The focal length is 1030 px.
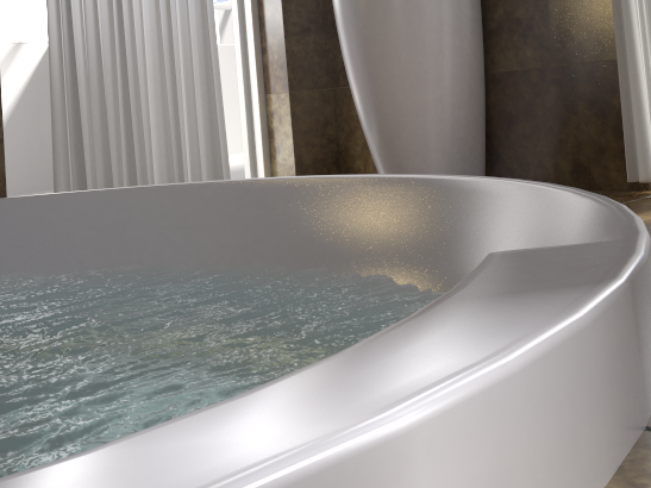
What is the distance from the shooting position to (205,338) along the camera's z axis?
123 centimetres

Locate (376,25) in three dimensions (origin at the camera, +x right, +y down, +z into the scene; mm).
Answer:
(140, -601, 2852)

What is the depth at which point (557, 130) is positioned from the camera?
295 centimetres

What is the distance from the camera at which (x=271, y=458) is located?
0.40 metres

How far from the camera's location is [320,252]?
5.20 ft

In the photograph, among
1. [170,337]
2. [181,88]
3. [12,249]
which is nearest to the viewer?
[170,337]

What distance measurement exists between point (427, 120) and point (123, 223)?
1.29 meters

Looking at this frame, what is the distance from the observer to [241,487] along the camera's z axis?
0.38 meters

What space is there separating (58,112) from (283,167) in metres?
0.91

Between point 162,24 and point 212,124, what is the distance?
0.35 meters

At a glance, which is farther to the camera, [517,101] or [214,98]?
[214,98]

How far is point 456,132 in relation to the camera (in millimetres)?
2958

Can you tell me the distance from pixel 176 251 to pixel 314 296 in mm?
443

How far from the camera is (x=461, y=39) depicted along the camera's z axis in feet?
9.47

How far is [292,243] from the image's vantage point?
5.36 feet

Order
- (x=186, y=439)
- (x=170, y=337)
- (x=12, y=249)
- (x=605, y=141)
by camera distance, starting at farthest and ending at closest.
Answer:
(x=605, y=141)
(x=12, y=249)
(x=170, y=337)
(x=186, y=439)

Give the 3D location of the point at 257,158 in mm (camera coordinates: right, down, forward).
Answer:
(-240, -298, 3701)

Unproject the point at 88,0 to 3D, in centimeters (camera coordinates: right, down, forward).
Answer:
(-70, -70, 300)

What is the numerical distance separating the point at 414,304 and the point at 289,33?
94.5 inches

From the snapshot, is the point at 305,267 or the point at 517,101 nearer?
the point at 305,267

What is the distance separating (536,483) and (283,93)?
3150mm

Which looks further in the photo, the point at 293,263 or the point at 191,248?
the point at 191,248

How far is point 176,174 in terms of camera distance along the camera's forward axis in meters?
3.24
